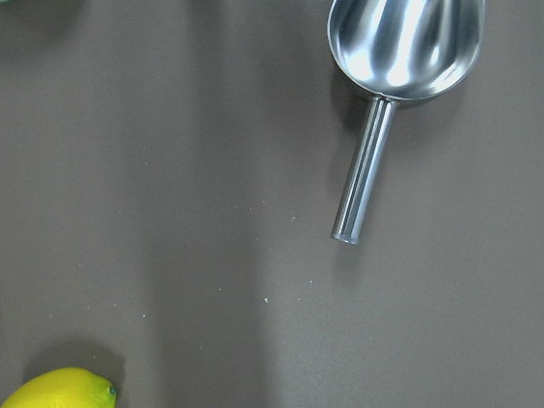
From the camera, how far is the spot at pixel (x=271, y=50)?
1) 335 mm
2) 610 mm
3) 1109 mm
1
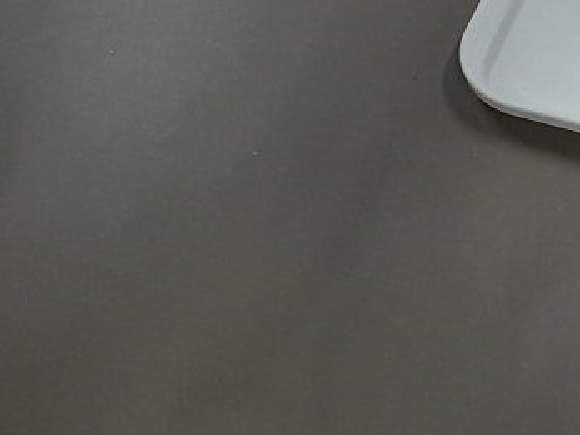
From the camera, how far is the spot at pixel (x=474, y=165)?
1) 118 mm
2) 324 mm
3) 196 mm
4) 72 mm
2
